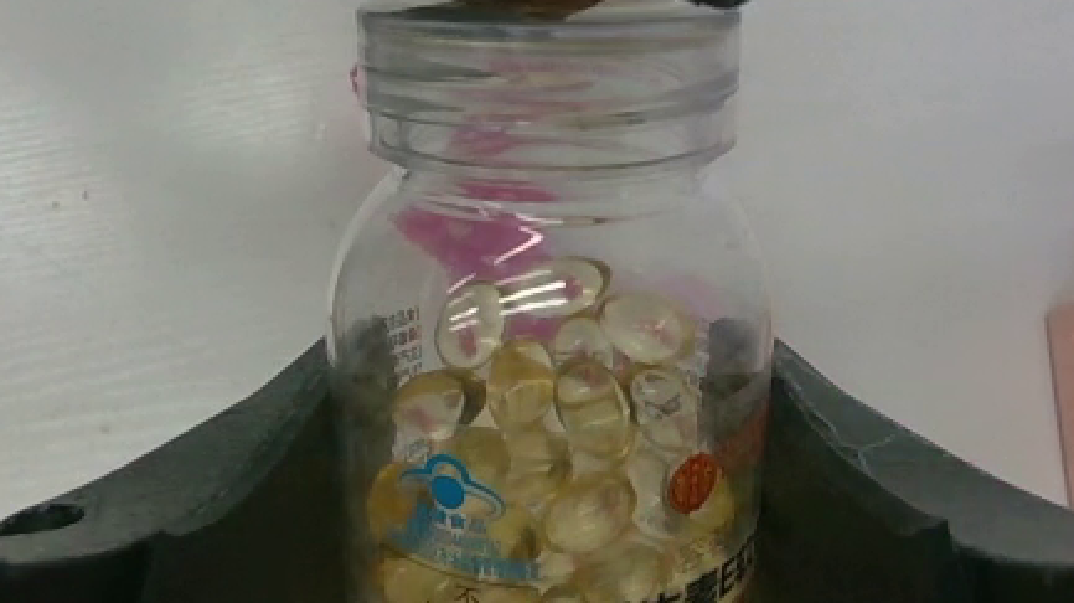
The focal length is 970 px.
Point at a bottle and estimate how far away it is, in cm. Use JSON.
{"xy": [551, 338], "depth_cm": 8.8}
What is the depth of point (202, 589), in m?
0.071
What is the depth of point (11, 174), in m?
0.334
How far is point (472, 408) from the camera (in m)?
0.089
